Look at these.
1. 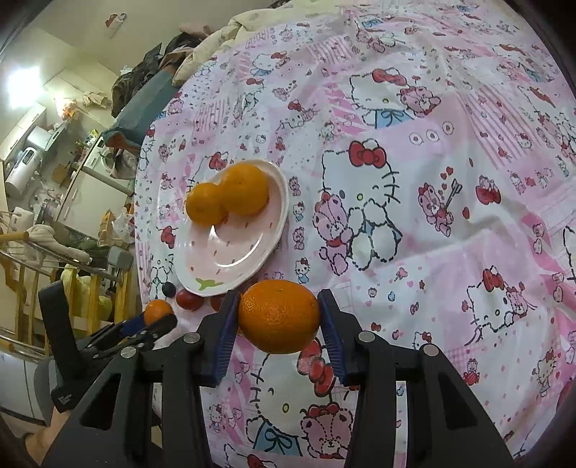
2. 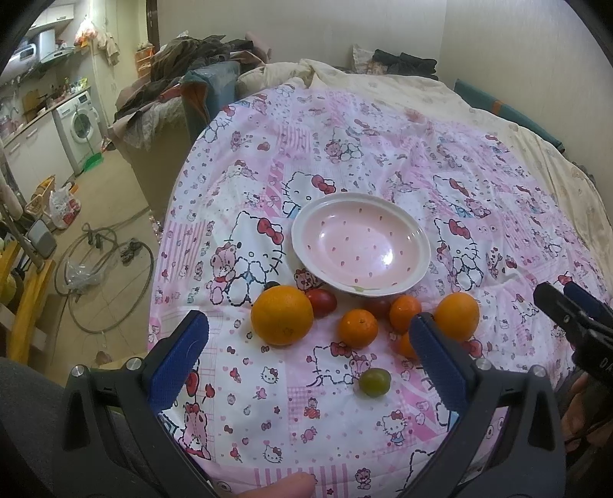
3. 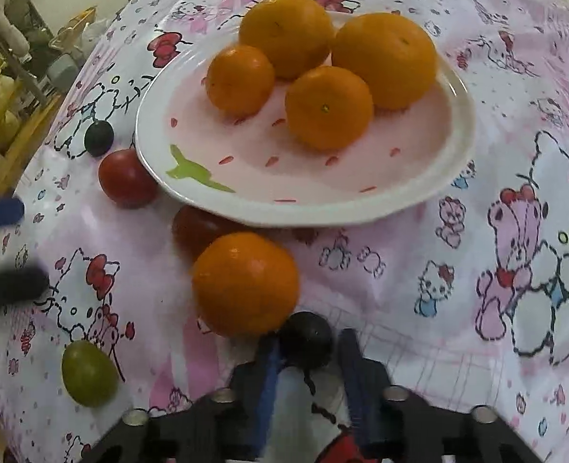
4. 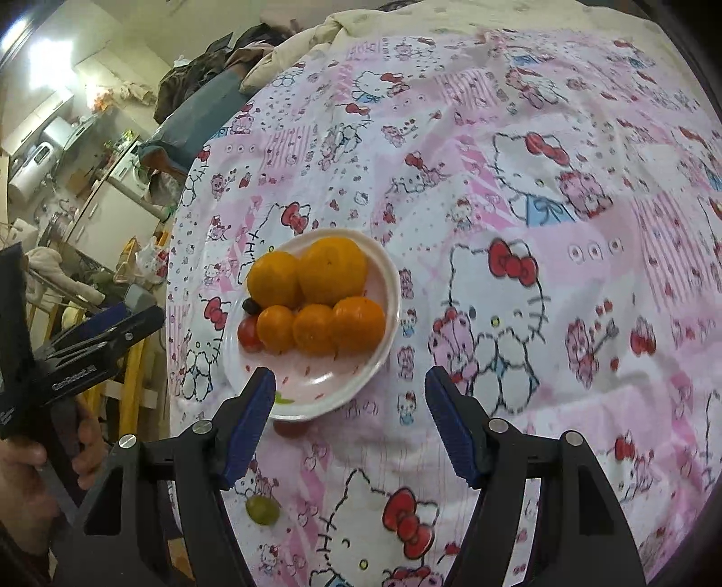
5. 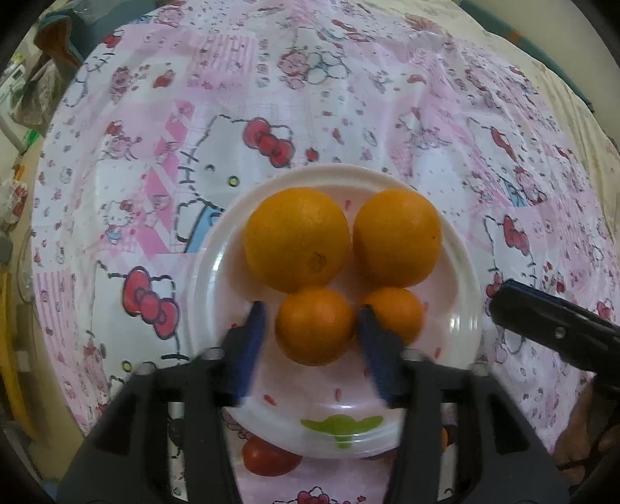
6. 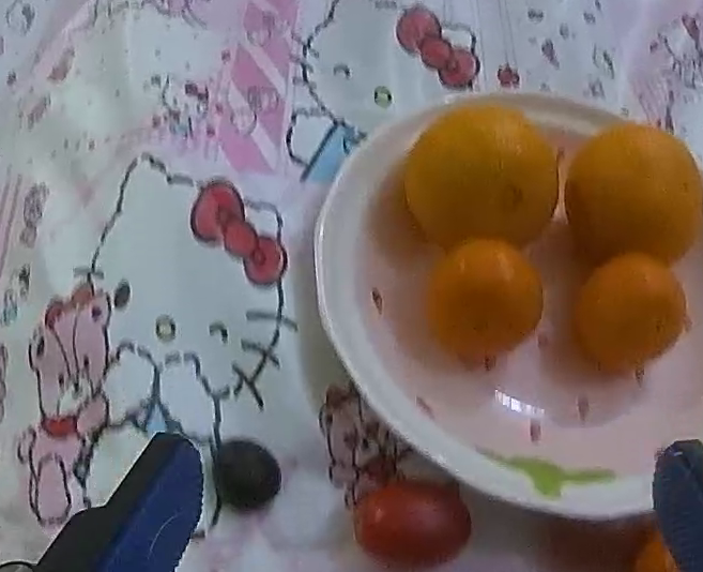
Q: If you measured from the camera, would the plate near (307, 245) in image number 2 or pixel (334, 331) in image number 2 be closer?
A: Pixel (334, 331) in image number 2 is closest.
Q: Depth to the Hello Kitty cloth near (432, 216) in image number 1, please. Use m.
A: The depth is 0.165 m.
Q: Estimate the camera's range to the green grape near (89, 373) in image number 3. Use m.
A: Maybe 0.100 m.
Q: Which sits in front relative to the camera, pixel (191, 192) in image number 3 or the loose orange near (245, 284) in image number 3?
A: The loose orange near (245, 284) in image number 3, I think.
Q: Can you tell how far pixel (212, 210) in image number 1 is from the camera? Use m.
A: Roughly 0.289 m from the viewpoint.
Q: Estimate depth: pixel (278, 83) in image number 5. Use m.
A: Approximately 0.215 m.
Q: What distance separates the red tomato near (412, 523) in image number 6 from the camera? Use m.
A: 0.197 m from the camera.
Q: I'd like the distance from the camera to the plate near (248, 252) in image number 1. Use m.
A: About 0.269 m from the camera.
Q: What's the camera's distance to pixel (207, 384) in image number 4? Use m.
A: Its depth is about 0.291 m.
